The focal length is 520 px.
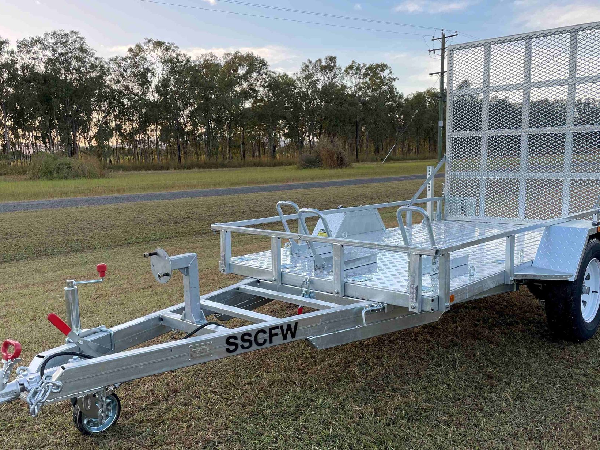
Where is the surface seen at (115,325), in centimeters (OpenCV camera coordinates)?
(-197, 107, 558)

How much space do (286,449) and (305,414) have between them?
43 cm

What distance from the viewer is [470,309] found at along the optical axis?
19.0 feet

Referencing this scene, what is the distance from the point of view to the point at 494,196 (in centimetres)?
680

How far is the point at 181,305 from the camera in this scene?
388 centimetres

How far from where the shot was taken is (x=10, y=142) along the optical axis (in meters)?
57.5

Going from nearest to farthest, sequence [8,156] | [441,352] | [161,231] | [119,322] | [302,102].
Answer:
[441,352] → [119,322] → [161,231] → [8,156] → [302,102]

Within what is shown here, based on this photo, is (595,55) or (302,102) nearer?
(595,55)

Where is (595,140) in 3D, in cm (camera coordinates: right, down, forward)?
(338, -97, 590)

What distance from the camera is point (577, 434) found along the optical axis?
125 inches

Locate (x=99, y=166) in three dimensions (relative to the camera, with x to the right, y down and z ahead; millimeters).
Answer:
(-12137, -3522, 31580)

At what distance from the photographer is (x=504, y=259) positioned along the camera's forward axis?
15.2 feet

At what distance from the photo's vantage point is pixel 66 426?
3442mm

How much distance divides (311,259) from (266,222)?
541mm

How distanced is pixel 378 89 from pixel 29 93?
45.0 meters

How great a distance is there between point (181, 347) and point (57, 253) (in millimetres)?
8889

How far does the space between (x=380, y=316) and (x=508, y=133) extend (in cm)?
399

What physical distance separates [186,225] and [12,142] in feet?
174

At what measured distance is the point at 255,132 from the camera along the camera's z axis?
74.1m

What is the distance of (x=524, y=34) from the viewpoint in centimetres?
627

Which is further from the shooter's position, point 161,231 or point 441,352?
point 161,231

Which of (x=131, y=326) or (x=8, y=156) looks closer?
(x=131, y=326)

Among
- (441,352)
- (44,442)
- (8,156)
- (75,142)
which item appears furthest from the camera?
(75,142)
